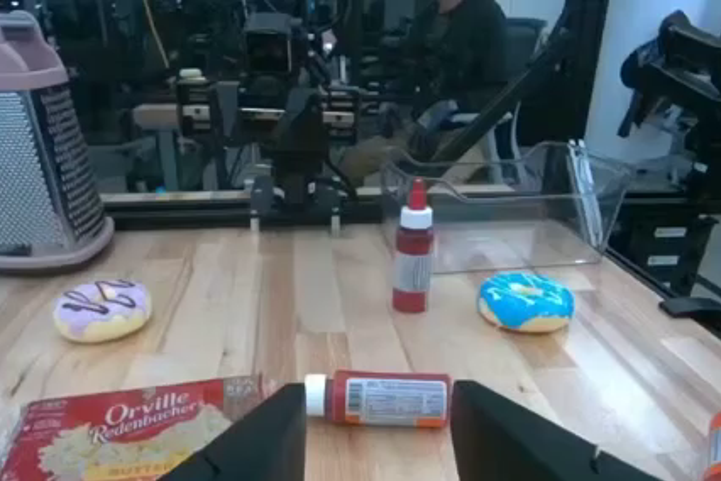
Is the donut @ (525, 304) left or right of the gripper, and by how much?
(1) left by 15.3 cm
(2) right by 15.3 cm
(2)
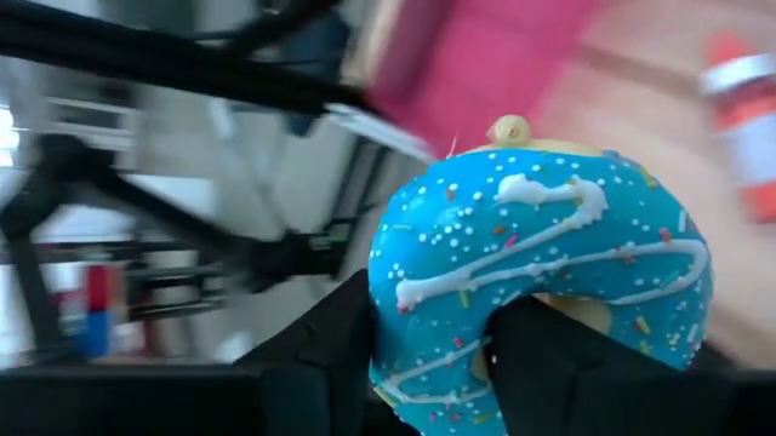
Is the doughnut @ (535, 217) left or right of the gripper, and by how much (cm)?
Right by 1.7 cm
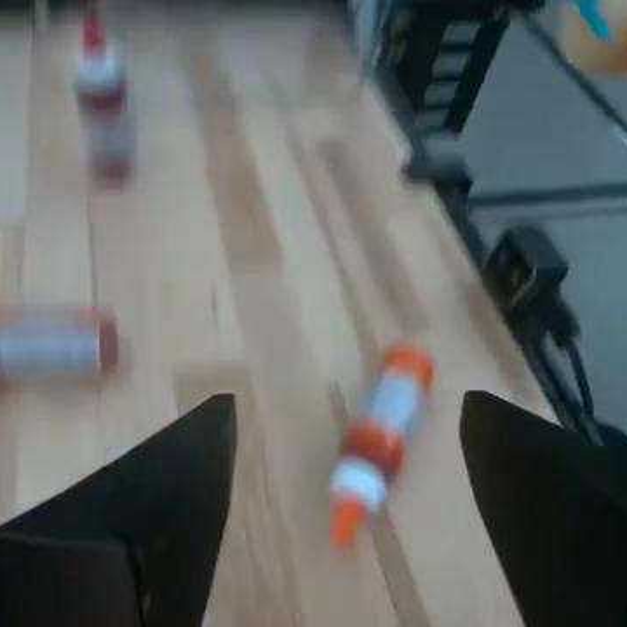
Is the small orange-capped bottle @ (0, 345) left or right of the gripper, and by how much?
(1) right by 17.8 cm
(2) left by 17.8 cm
(2)
